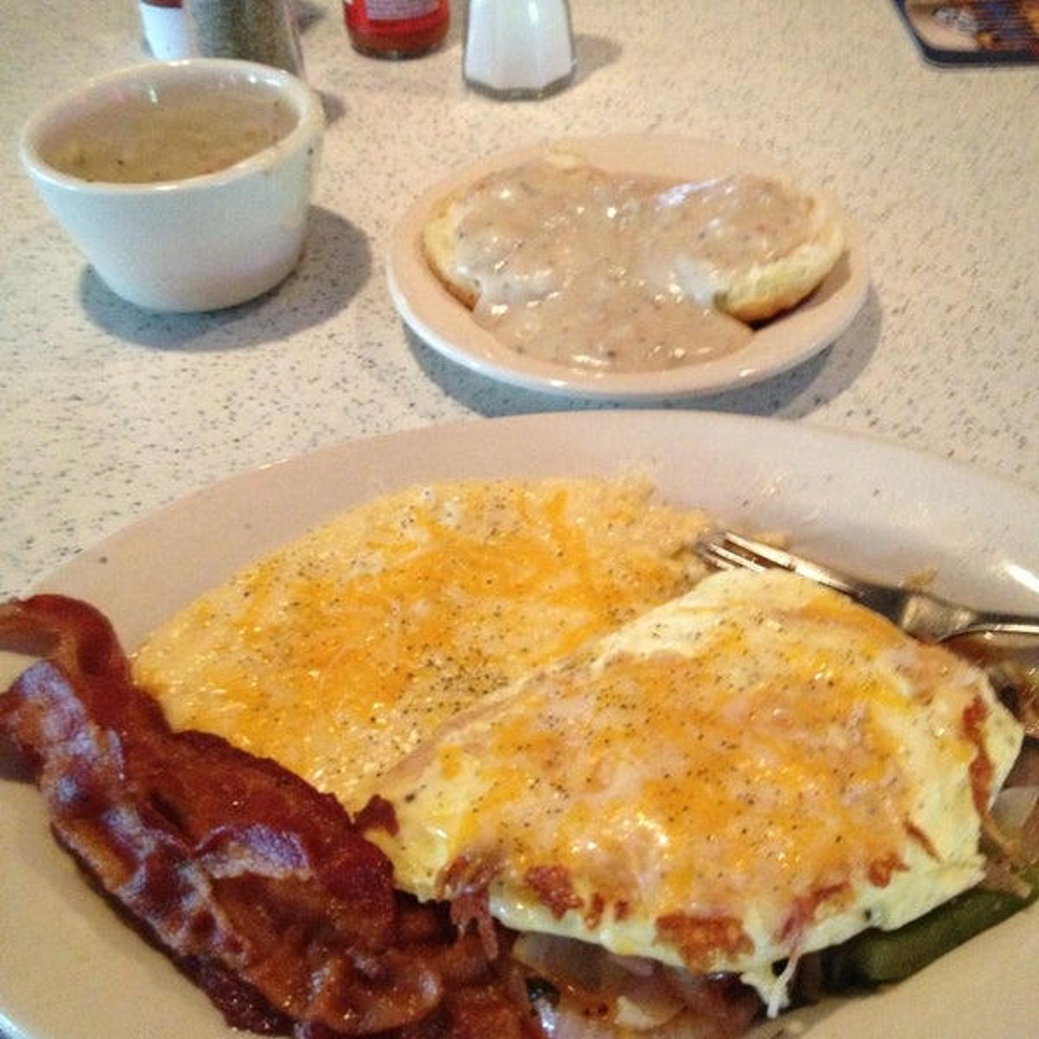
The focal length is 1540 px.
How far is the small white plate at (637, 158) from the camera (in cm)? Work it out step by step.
Opposite edges: (385, 273), (871, 273)
Real size ~ 15.7 cm
Apparent size = 871 - 385 = 486 px
Distance = focal length * real size / apparent size = 1540 * 15.7 / 486 = 49.7 cm
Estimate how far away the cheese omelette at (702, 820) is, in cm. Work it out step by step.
Opposite edges: (464, 714), (984, 877)
Real size ~ 12.5 cm
Apparent size = sqrt((984 - 464)**2 + (877 - 714)**2) = 545 px
Distance = focal length * real size / apparent size = 1540 * 12.5 / 545 = 35.3 cm
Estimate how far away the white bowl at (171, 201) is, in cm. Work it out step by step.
Opposite edges: (20, 154), (321, 154)
Real size ~ 10.3 cm
Apparent size = 321 - 20 = 301 px
Distance = focal length * real size / apparent size = 1540 * 10.3 / 301 = 52.7 cm
